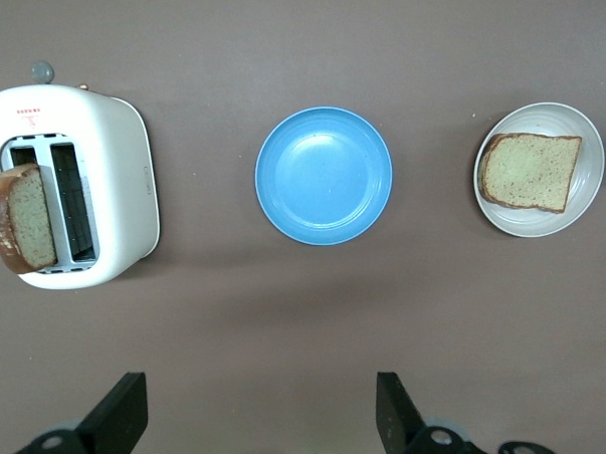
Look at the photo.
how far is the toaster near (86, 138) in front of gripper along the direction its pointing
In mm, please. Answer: 256 millimeters.
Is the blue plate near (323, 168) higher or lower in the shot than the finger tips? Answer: Higher.
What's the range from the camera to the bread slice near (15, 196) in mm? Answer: 371 millimeters.
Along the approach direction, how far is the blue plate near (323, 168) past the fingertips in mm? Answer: 425 millimeters.
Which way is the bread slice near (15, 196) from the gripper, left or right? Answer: Left.
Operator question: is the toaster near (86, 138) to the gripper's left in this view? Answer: Yes.
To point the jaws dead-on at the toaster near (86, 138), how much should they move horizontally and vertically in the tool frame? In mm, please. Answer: 202 millimeters left; 141 millimeters up.
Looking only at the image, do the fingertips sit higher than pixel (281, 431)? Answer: Yes.
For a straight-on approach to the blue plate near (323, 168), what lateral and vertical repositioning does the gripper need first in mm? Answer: 62 millimeters right; 122 millimeters up.
